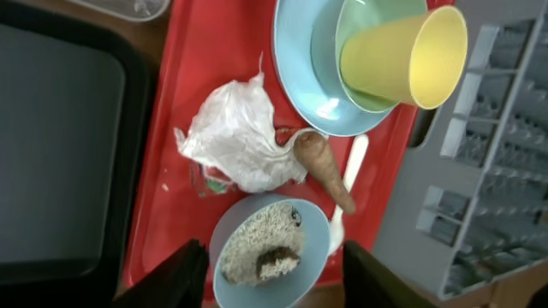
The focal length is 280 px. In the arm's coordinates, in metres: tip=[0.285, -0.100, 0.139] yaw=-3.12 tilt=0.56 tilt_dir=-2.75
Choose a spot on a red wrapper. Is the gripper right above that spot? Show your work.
Red wrapper: pixel (206, 181)
Spot straight below the gripper: (177, 153)
Error right in the picture: about 0.022 m
Error up in the picture: about -0.027 m
Picture right, in the arm's axes = (cos(yaw), sin(yaw)) = (cos(-3.12), sin(-3.12)) = (-1.000, -0.022)
Picture up, in the arm's axes = (-sin(yaw), cos(yaw)) = (0.022, -1.000)
Move = error right * picture right + error up * picture up = 0.022 * (-1.000, -0.022) + (-0.027) * (0.022, -1.000) = (-0.023, 0.027) m
Goal = tip + move = (0.285, -0.100) + (-0.023, 0.027) = (0.262, -0.073) m
Distance to move = sqrt((-0.023)^2 + 0.027^2) = 0.035 m
Lined up (within 0.02 m)? 0.035 >= 0.02, so no
